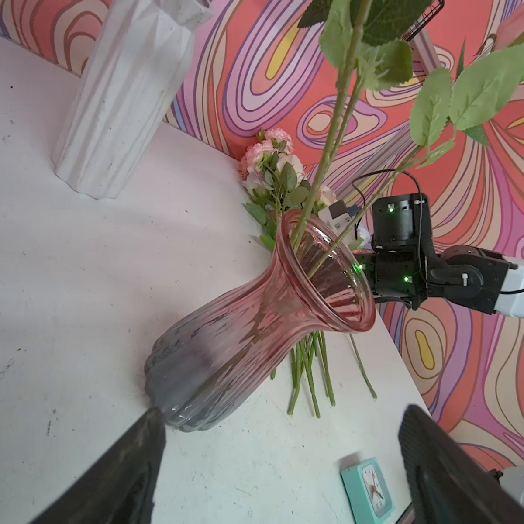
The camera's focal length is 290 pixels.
Suppose the teal clock at (372, 505) stays put and the white vase at (139, 62) gets nudged away from it. Seen from the camera, does the white vase at (139, 62) slide right or left? Answer: left
Someone behind the camera is looking at the teal clock at (372, 505). Which way should they turn their head to see the white vase at (139, 62), right or left? Answer: left
